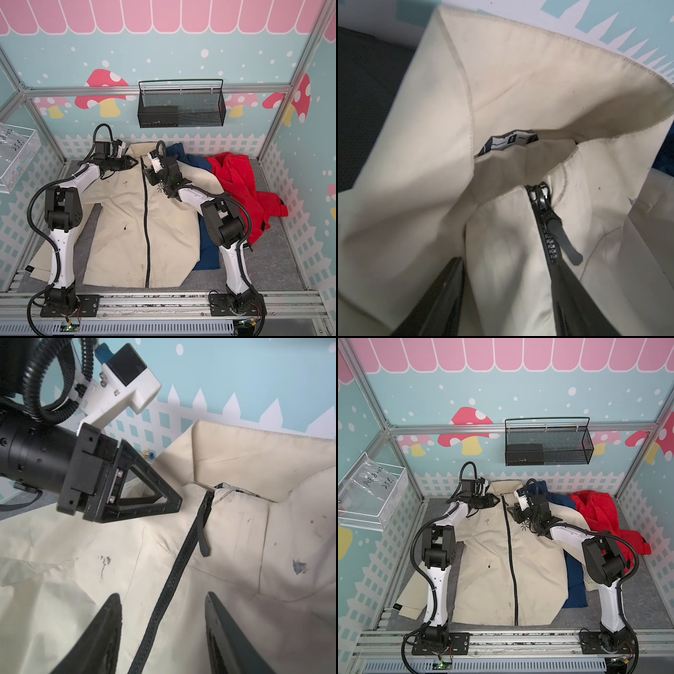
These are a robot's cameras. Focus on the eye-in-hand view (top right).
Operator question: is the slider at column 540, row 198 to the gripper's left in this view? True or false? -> False.
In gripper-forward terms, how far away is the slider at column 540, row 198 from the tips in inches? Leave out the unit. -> 1.4
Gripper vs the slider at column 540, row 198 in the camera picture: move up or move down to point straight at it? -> up
